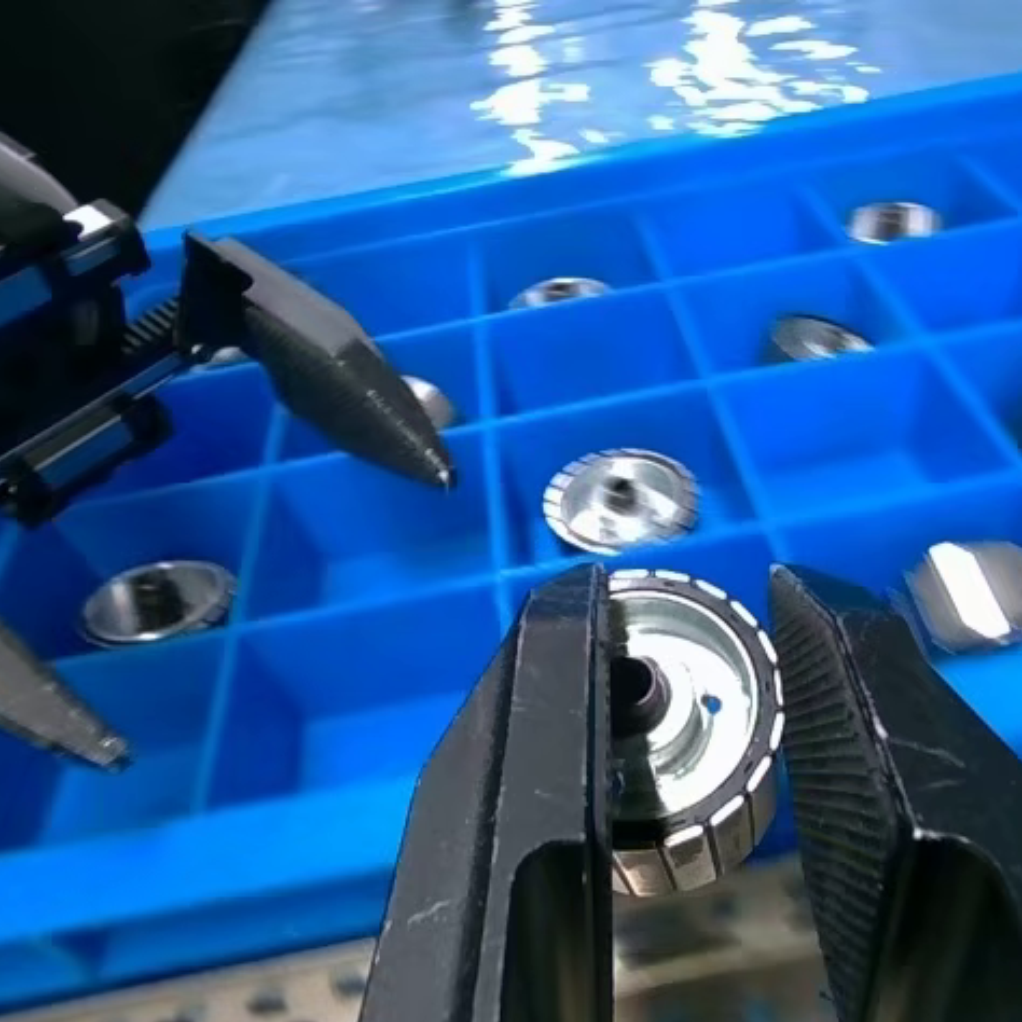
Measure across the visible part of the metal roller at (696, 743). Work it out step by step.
Physical span ≈ 3.6 cm
Endpoints: (695, 578), (698, 888)
Span in the image = sqrt((698 - 695)^2 + (888 - 578)^2) = 310 px
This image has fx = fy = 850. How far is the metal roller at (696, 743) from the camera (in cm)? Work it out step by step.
Depth = focal length * physical span / span in the image = 850 * 3.6 / 310 = 9.9 cm
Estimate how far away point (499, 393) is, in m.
0.232
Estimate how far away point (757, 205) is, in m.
0.266
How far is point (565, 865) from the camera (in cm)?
6.0
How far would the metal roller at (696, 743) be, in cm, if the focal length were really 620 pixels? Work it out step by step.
Depth = focal length * physical span / span in the image = 620 * 3.6 / 310 = 7.2 cm
